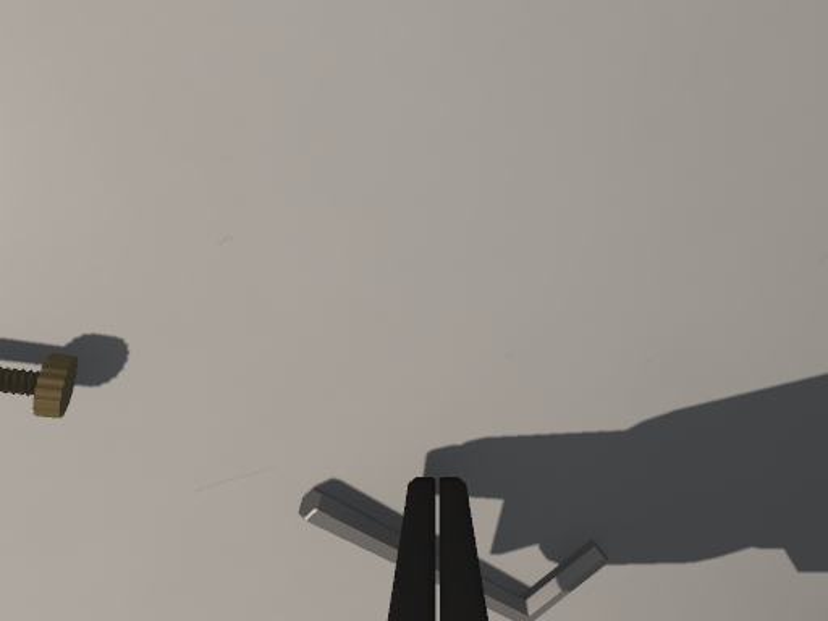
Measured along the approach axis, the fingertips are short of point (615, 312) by 2.5 cm.
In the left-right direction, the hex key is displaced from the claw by 1.8 cm right.
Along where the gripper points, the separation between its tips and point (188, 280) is 0.6 cm.
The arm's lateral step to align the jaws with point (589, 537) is 4.5 cm right.
